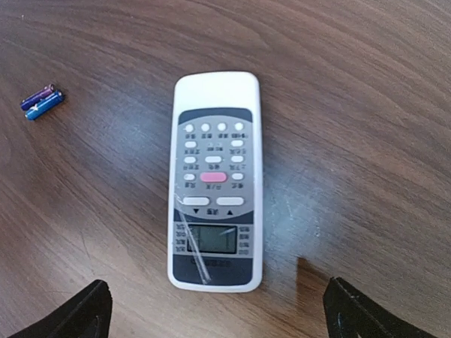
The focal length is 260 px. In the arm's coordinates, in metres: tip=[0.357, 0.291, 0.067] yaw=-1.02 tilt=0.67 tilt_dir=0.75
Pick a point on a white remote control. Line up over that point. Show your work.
White remote control: at (214, 225)
Where the gripper would land: (229, 278)
Offset right in the image: about -0.007 m
Offset up in the image: about 0.030 m
Image right, in the arm's axes = (cos(yaw), sin(yaw)) = (cos(-1.02), sin(-1.02)) = (0.523, -0.852)
Image up, in the arm's axes = (-sin(yaw), cos(yaw)) = (0.852, 0.523)
Move = offset right * image right + offset up * image up = -0.007 * (0.523, -0.852) + 0.030 * (0.852, 0.523) = (0.022, 0.022) m
Goal = tip + move = (0.357, 0.291) + (0.022, 0.022) = (0.379, 0.313) m
Distance to move = sqrt(0.022^2 + 0.022^2) = 0.031 m
Lined up already (within 0.02 m)? 0.031 >= 0.02, so no
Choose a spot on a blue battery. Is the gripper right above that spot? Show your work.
Blue battery: at (56, 98)
Where the gripper would land: (229, 278)
Offset right in the image: about -0.144 m
Offset up in the image: about 0.132 m
Image right, in the arm's axes = (cos(yaw), sin(yaw)) = (cos(-1.02), sin(-1.02)) = (0.523, -0.852)
Image up, in the arm's axes = (-sin(yaw), cos(yaw)) = (0.852, 0.523)
Move = offset right * image right + offset up * image up = -0.144 * (0.523, -0.852) + 0.132 * (0.852, 0.523) = (0.037, 0.192) m
Goal = tip + move = (0.357, 0.291) + (0.037, 0.192) = (0.394, 0.483) m
Distance to move = sqrt(0.037^2 + 0.192^2) = 0.196 m
Lined up (within 0.02 m)? 0.196 >= 0.02, so no
